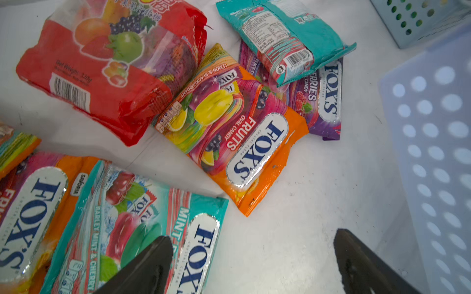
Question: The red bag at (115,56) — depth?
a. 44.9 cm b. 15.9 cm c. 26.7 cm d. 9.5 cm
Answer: b

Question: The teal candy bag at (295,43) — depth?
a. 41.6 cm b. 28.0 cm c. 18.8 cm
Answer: c

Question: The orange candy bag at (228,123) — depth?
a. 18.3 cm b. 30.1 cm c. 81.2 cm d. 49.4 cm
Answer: a

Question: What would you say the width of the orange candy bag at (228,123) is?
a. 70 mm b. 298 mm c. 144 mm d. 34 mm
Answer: c

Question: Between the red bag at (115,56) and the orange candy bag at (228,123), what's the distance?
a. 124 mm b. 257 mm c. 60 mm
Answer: a

